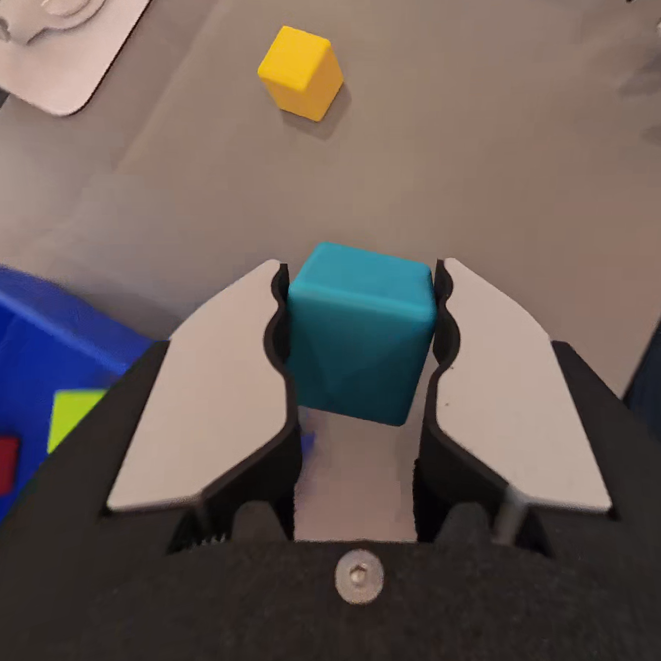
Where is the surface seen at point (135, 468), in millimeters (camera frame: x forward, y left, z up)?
(71, 30, -21)

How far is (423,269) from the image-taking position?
0.428 feet

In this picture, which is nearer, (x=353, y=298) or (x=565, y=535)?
(x=565, y=535)

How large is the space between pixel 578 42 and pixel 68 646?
0.372 meters

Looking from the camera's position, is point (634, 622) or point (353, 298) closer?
point (634, 622)

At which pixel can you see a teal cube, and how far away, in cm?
[358,339], 11.2 cm

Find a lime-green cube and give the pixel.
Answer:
(73, 412)

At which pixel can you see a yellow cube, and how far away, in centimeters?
[301, 72], 26.6 centimeters

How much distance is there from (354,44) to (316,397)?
12.05 inches

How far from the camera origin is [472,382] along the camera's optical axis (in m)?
0.080

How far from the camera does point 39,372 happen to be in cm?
35.5

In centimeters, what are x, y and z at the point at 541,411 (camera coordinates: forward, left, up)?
(7.3, -4.0, -1.4)

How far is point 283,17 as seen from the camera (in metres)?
0.322

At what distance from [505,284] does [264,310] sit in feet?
0.671

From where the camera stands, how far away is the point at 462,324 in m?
0.094

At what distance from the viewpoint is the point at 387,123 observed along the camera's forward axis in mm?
288

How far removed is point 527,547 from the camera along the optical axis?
0.064 meters

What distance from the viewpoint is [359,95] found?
29.7 centimetres

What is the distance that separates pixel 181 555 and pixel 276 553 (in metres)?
0.012
